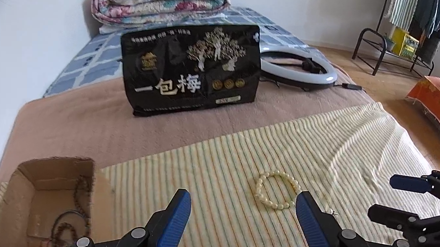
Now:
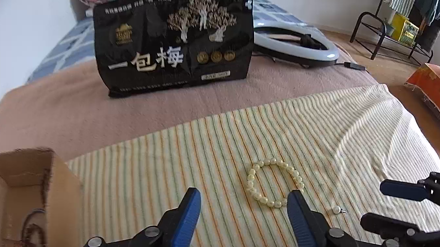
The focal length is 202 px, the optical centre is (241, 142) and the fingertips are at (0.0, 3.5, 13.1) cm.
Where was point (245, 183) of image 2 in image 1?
[254, 190]
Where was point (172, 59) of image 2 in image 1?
[190, 85]
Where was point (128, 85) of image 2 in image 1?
[152, 106]
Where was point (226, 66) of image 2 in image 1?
[237, 91]
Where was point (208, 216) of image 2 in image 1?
[224, 215]
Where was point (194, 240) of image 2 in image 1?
[212, 234]
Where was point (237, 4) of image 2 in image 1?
[246, 37]
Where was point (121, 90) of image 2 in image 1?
[145, 110]
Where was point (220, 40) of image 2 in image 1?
[231, 70]
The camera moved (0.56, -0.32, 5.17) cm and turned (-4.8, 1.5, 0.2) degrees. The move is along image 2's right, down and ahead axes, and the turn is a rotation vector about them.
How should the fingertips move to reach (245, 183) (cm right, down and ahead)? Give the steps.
Match in image 1: (254, 190)
Lens distortion: small
Corrected for the turn = (254, 190) rotated by (4.8, -1.5, -0.2) degrees = (249, 172)
Parallax in y = 172 - 183 = -11 px
Pixels from centre = 172 - 142 = 30 px
Depth = (focal length · move down - pixels from centre · move ahead) / parallax = (202 · (-0.32) - 30 · 5.17) / (-11) = (-64.64 - 155.1) / (-11) = -219.74 / (-11) = 20.0 cm
Right of the camera ≈ 0.3 cm
Down from the camera ≈ 4.2 cm
Offset = (right, down, depth) - fingertips = (0.3, 4.2, 20.0) - (0.0, 3.5, 13.1) = (0.3, 0.7, 6.9) cm
Would the fingertips close on that exact spot? no
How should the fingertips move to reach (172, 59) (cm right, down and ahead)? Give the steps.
Match in image 1: (190, 85)
Lens distortion: too large to triangulate
Estimated depth ≈ 25.9 cm
Right of the camera ≈ -10.0 cm
Down from the camera ≈ -11.9 cm
Offset = (right, down, depth) - fingertips = (-10.0, -11.9, 25.9) - (0.0, 3.5, 13.1) = (-10.0, -15.4, 12.8) cm
Would the fingertips close on that exact spot? no
